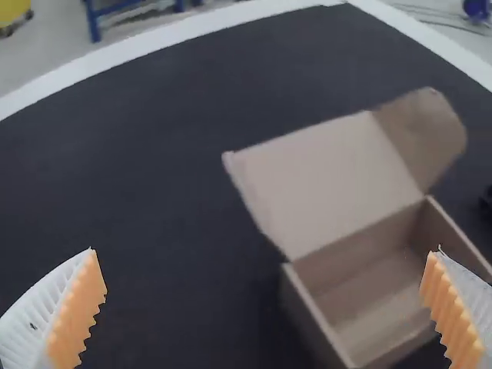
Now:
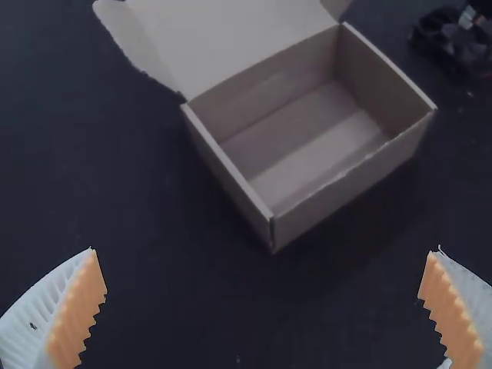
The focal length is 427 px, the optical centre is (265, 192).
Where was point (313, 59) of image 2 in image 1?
[396, 228]
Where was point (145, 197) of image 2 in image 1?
[233, 337]
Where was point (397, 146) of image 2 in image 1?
hidden
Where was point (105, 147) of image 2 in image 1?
[195, 284]
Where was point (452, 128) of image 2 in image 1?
out of view
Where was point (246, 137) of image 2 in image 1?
[329, 293]
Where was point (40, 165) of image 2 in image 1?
[124, 286]
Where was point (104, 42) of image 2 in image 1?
[194, 178]
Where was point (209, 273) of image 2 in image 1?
out of view
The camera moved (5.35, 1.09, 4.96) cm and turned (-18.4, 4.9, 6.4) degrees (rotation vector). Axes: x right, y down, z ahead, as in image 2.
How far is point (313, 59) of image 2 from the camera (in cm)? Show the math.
Match in image 1: (396, 228)
Lens distortion: too large to triangulate
Depth by eye ≈ 39.5 cm
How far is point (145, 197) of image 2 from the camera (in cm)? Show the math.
Match in image 1: (233, 337)
Lens distortion: too large to triangulate
Depth by eye ≈ 39.8 cm
